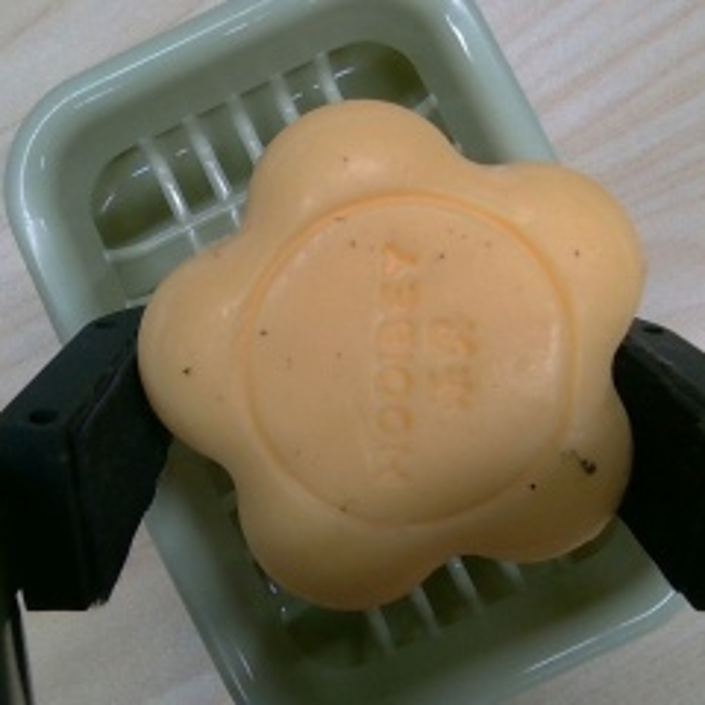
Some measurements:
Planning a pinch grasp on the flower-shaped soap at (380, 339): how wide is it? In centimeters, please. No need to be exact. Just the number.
6
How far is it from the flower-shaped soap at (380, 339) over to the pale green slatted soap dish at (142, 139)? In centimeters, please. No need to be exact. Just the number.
7
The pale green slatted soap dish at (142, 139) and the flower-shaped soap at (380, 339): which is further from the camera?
pale green slatted soap dish
